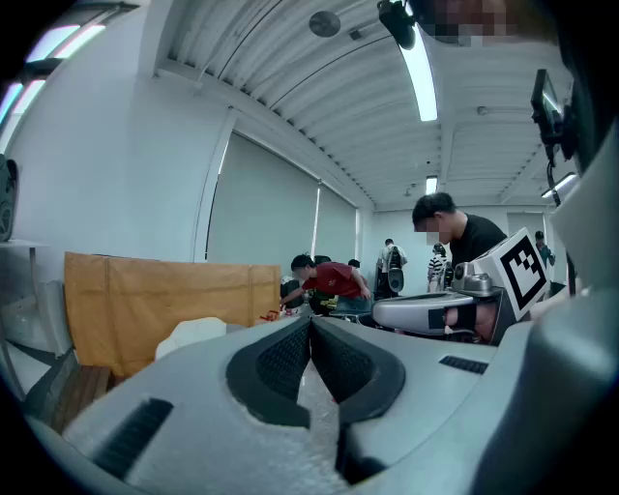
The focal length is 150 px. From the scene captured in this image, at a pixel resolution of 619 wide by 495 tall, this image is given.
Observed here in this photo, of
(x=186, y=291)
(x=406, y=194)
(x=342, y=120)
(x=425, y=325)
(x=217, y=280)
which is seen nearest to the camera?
(x=425, y=325)

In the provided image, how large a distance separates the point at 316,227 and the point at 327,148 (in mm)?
1371

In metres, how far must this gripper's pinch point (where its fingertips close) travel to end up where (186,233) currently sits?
1.37

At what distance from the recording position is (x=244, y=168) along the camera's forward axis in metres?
1.54

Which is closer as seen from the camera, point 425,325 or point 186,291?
point 425,325

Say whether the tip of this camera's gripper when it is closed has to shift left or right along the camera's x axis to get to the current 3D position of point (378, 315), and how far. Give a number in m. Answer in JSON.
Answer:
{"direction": "right", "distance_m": 0.062}

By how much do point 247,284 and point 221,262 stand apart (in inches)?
14.31

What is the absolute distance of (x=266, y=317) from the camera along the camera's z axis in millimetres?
1272

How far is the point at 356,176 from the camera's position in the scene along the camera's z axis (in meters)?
2.91

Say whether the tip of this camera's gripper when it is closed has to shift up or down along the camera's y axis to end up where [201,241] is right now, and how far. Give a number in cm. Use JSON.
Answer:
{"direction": "up", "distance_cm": 8.5}

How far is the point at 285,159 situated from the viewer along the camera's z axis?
1.97 metres

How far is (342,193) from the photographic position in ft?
10.37

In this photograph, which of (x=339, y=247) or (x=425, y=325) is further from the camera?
(x=339, y=247)

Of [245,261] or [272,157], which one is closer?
[245,261]

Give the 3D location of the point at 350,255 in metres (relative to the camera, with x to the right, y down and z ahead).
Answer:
(1.033, 0.270, 3.585)

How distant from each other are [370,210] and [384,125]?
2870 mm

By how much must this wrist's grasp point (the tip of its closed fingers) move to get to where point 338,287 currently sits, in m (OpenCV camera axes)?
(0.283, 0.381, 1.328)

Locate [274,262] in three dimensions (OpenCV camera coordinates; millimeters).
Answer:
(-468, 233, 1904)

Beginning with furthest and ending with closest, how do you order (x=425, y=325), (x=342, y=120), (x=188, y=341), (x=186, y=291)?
1. (x=342, y=120)
2. (x=186, y=291)
3. (x=188, y=341)
4. (x=425, y=325)

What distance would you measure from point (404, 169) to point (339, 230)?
1837mm

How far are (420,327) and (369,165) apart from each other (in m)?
3.04

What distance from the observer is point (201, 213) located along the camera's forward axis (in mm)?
1071

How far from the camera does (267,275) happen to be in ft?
5.08

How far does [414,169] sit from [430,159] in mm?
421

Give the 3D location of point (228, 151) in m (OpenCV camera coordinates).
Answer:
(-0.920, -1.072, 1.378)

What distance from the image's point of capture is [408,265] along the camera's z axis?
3.42 metres

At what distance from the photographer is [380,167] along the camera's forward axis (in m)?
2.46
